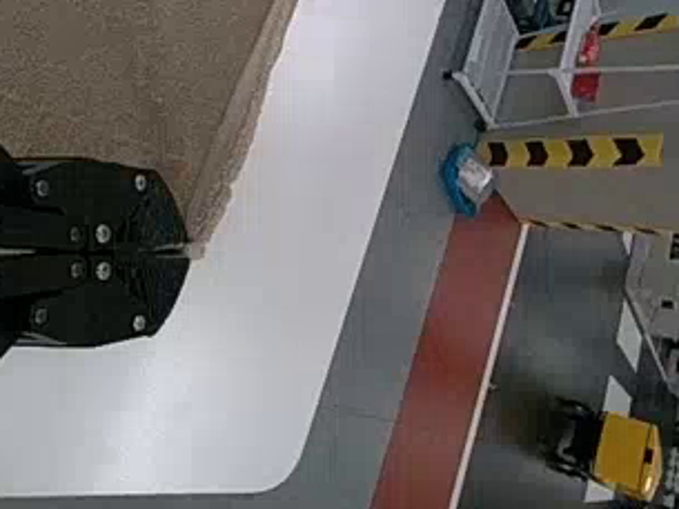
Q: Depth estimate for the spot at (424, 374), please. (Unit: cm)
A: Approximately 226 centimetres.
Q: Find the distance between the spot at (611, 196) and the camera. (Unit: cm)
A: Roughly 226 centimetres.
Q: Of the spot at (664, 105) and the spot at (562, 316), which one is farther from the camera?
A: The spot at (562, 316).
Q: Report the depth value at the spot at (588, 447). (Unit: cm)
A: 396 centimetres from the camera.
